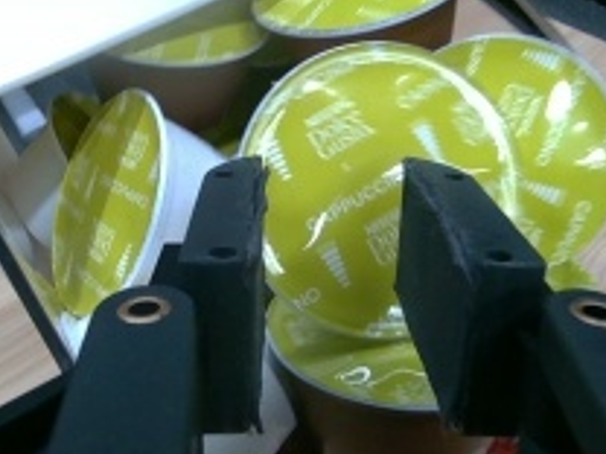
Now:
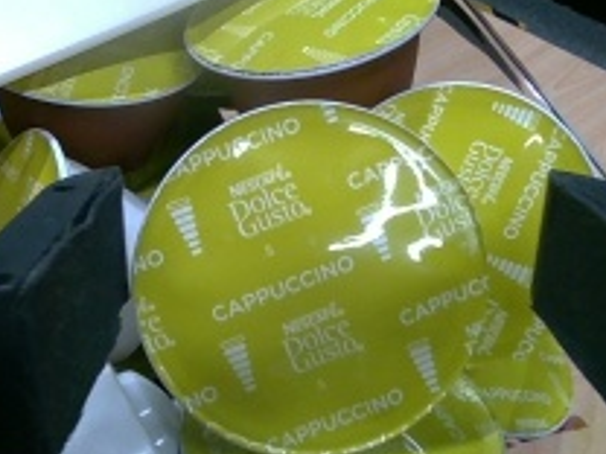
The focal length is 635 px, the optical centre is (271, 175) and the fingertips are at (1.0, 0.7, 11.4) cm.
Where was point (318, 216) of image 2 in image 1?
[381, 135]
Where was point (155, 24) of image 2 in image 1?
out of view
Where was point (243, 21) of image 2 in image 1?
out of view
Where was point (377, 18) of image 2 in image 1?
out of view
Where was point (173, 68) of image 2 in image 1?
[242, 36]
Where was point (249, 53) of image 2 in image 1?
[311, 17]
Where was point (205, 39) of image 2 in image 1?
[271, 8]
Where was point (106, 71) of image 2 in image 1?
[187, 39]
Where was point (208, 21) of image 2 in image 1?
out of view
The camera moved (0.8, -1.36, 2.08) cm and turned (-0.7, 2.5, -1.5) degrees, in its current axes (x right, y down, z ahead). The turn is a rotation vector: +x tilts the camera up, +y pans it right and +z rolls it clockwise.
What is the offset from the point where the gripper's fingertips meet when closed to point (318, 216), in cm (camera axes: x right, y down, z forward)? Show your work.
In image 1: (381, 135)
Lens distortion: small
With the camera's turn undone = (381, 135) rotated by (0.7, -2.5, 1.5) degrees = (354, 130)
Parallax in y = 130 - 216 = -86 px
Pixels from centre = 130 - 175 = -45 px
Depth = (focal length · move down - pixels from centre · move ahead) / parallax = (635 · (-1.36) - (-45) · 2.08) / (-86) = (-863.6 - (-93.6)) / (-86) = -770 / (-86) = 9.0 cm
Right of the camera = (x - centre x) · depth / focal length = (318 - 271) · 9.0 / 635 = 0.7 cm
Down from the camera = (y - centre y) · depth / focal length = (216 - 175) · 9.0 / 635 = 0.6 cm
From the fingertips = (right, down, depth) - fingertips = (0.7, 0.6, 9.0) - (1.0, 0.7, 11.4) = (-0.3, -0.1, -2.4) cm
Between the fingers? yes
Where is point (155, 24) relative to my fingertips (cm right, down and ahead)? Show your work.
In image 1: out of view, so can't triangulate
Estimated depth ≈ 12.9 cm
Right of the camera = (x - centre x) · depth / focal length = (155 - 271) · 12.9 / 635 = -2.4 cm
Down from the camera = (y - centre y) · depth / focal length = (24 - 175) · 12.9 / 635 = -3.1 cm
From the fingertips = (right, down, depth) - fingertips = (-2.4, -3.1, 12.9) - (1.0, 0.7, 11.4) = (-3.4, -3.8, 1.5) cm
Between the fingers? no
